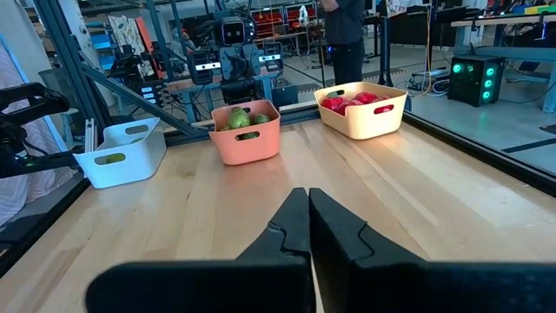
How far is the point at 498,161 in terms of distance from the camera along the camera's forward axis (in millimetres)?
422

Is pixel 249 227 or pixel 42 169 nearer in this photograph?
pixel 249 227

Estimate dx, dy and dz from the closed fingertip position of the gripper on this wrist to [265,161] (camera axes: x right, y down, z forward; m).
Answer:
(-0.034, -0.009, 0.450)

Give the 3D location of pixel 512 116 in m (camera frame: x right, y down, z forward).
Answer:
(2.322, -0.390, 2.745)

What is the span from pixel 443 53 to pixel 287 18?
2347mm

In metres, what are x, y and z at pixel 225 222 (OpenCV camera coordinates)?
(-0.073, 0.092, 0.396)

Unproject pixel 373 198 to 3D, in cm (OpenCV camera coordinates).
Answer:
(13.7, 6.0, 39.9)

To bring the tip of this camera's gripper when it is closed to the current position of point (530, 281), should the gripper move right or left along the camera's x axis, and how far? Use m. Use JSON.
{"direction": "right", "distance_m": 0.021}

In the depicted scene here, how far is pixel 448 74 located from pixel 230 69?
3.841 m

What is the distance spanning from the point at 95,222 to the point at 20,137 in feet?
1.515

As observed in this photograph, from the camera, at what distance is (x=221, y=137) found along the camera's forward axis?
1.769 ft

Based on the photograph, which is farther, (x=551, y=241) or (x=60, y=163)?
(x=60, y=163)

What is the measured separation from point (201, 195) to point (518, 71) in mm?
4312

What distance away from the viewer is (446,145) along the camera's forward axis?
51.0 cm

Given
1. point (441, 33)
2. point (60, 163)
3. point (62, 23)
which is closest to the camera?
point (62, 23)

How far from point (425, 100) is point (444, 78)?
0.365 m

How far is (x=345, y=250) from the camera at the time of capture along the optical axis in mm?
64

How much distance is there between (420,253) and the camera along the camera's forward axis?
0.301 meters

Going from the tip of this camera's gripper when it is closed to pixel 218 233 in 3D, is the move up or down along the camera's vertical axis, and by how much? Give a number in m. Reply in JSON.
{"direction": "down", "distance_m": 0.085}

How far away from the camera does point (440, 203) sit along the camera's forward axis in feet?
1.213

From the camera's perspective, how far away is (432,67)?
152.42 inches

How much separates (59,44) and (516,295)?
31.98 inches

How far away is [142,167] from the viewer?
561 millimetres

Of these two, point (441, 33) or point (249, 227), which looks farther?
point (441, 33)

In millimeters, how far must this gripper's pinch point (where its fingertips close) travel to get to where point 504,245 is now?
306

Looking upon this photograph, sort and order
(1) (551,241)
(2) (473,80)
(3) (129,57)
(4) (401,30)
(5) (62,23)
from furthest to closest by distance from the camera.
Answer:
(4) (401,30), (2) (473,80), (3) (129,57), (5) (62,23), (1) (551,241)

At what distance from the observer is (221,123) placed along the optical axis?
0.678m
